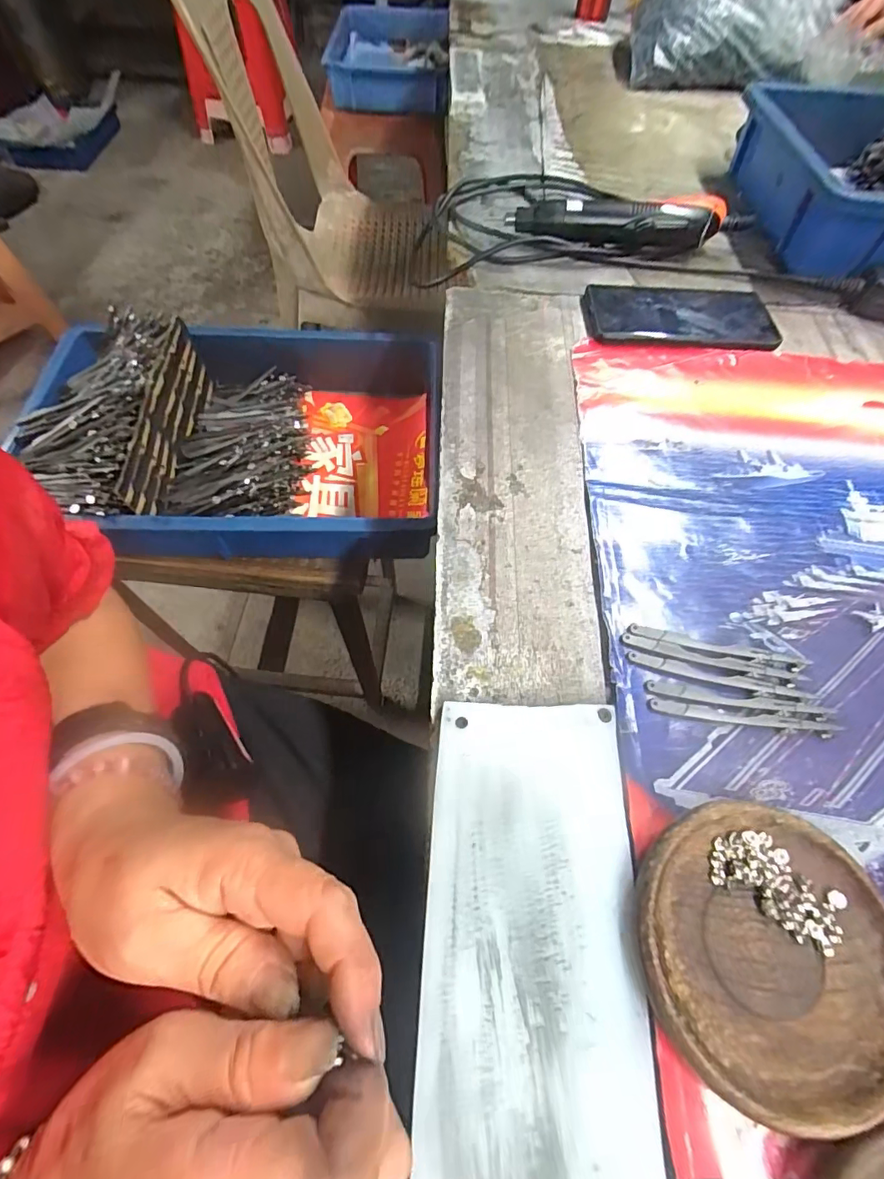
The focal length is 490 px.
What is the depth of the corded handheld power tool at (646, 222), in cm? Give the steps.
Edges: (514, 227), (750, 223)
True size across the line of sight ≈ 23.1 cm
Size in pixels = √((750 − 514)² + (227 − 223)²) = 236 px
Distance from the camera = focal length × true size / size in pixels = 490 × 23.1 / 236 = 48.0 cm
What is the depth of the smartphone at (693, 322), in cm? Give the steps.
Edges: (582, 313), (774, 322)
True size across the line of sight ≈ 17.2 cm
Size in pixels = √((774 − 582)² + (322 − 313)²) = 192 px
Distance from the camera = focal length × true size / size in pixels = 490 × 17.2 / 192 = 43.9 cm
